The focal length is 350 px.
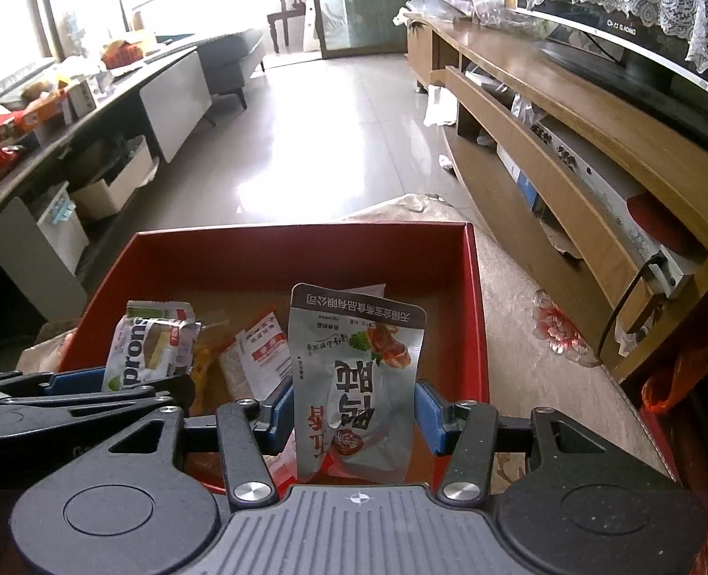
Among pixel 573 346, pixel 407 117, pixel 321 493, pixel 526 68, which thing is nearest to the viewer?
pixel 321 493

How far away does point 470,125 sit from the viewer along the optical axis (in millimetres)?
736

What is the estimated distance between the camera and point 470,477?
59mm

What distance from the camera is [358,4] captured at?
1827 mm

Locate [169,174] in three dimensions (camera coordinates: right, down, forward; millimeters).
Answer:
(-639, -399, 1072)

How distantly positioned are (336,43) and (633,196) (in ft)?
7.827

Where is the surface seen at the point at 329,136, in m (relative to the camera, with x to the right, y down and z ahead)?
(-0.083, -0.500, 1.102)

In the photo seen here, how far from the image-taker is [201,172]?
41.09 inches

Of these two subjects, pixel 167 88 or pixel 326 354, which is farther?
pixel 167 88

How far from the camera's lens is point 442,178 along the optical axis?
86.1 centimetres

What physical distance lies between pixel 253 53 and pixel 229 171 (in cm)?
98.7

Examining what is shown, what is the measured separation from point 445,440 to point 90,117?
859mm

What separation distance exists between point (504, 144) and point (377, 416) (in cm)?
46.8

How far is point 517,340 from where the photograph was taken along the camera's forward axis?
0.759 ft

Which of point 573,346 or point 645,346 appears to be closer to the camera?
point 573,346

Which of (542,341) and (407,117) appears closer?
(542,341)

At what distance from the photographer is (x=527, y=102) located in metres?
0.401

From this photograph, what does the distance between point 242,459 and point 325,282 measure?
0.203 m

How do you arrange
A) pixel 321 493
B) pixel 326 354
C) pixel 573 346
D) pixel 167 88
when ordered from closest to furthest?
pixel 321 493
pixel 326 354
pixel 573 346
pixel 167 88

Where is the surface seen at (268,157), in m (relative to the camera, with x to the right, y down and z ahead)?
(-0.268, -0.411, 1.048)

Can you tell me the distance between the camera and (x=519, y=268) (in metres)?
0.275

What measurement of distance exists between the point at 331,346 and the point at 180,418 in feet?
0.215

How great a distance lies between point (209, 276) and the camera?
27.9 cm
